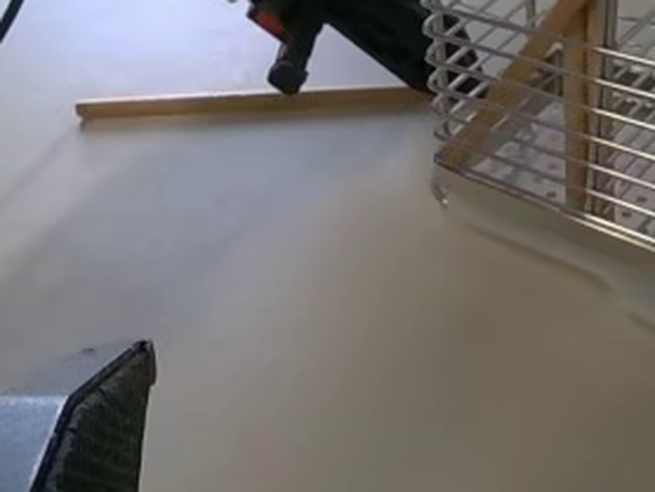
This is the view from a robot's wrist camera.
### Point 444,135 is how far from point 486,253, in cm?
4.7 centimeters

### Point 307,220 is how far from point 526,107, in cm?
9.1 centimeters

### Point 385,257 is how far from point 274,295, in cm?
4.2 centimeters

### Let me know the depth of point 385,257. Measure in cm.
33.8 centimeters

### how far away is point 429,358 from the camera in this shot
Measure in cm.
29.9 centimeters

### Camera-to-point 307,220 range, in cm?
36.0 centimeters

